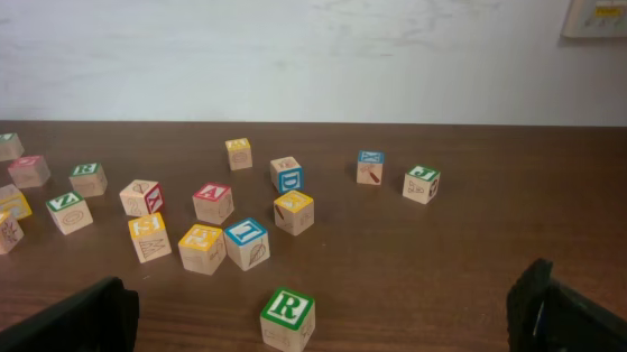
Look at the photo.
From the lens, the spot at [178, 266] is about 34 cm away.
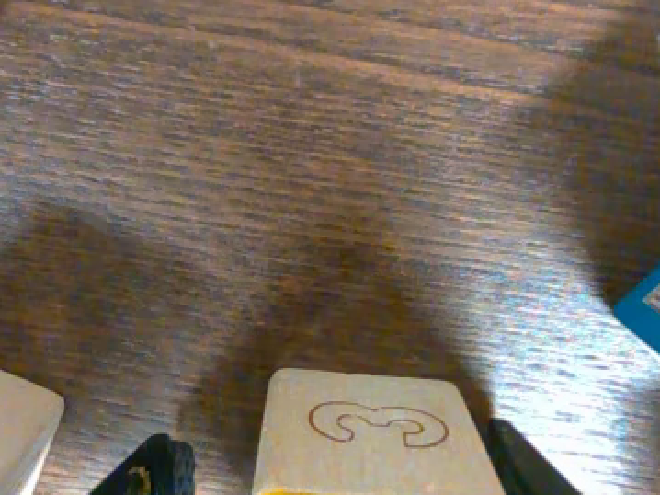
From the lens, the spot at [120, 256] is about 9 cm away.
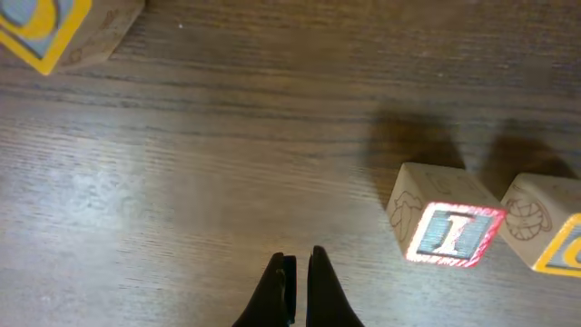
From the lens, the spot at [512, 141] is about 12 cm away.
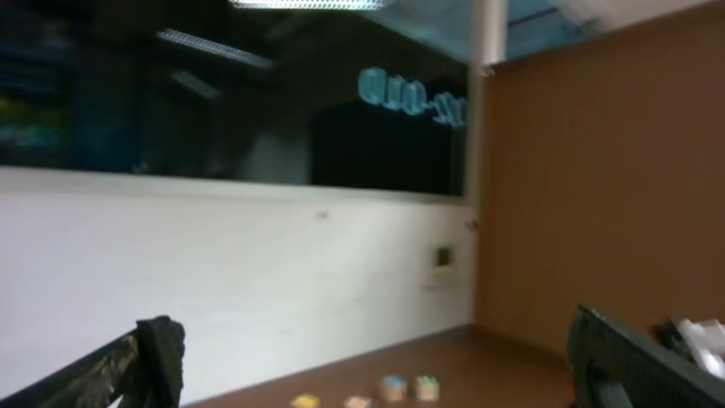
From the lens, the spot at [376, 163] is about 92 cm away.
